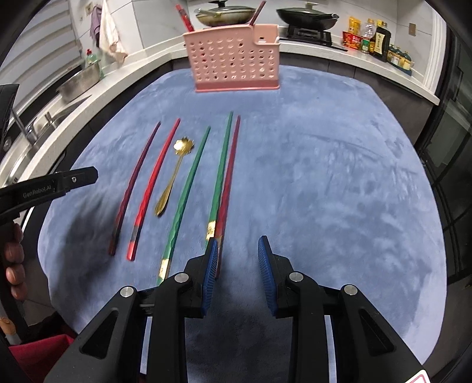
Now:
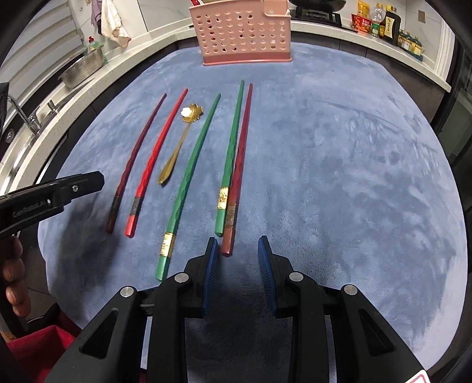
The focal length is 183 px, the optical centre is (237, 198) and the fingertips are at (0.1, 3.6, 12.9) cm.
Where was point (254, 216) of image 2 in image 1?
[237, 246]
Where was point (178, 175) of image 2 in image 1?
[172, 207]
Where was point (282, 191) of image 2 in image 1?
[262, 225]
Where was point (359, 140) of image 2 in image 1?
[336, 172]
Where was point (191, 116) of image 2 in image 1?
[183, 149]
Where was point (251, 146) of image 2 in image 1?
[236, 182]
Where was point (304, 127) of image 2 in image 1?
[285, 162]
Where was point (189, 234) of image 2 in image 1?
[182, 260]
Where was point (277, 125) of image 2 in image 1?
[260, 160]
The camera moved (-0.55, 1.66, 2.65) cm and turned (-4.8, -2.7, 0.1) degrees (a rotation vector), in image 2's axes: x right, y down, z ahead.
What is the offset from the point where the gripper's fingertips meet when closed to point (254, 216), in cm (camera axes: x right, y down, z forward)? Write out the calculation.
Same point in image 1: (237, 246)
Lens distortion: too large to triangulate
Depth ≈ 14.0 cm
Right of the camera = (x − centre x) × depth / focal length = (254 − 237) × 14.0 / 183 = 1.3 cm
Down from the camera = (y − centre y) × depth / focal length = (216 − 198) × 14.0 / 183 = 1.4 cm
From the fingertips = (right, down, depth) − fingertips = (1.3, 1.4, 14.0) − (0.1, 3.6, 12.9) = (1.2, -2.2, 1.1) cm
Between the fingers? no
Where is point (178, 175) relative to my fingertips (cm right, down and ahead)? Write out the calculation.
Same point in image 1: (172, 207)
Lens distortion: too large to triangulate
Depth ≈ 17.1 cm
Right of the camera ≈ -5.7 cm
Down from the camera ≈ -2.2 cm
From the fingertips = (right, down, depth) − fingertips = (-5.7, -2.2, 17.1) − (0.1, 3.6, 12.9) = (-5.8, -5.8, 4.2) cm
Between the fingers? no
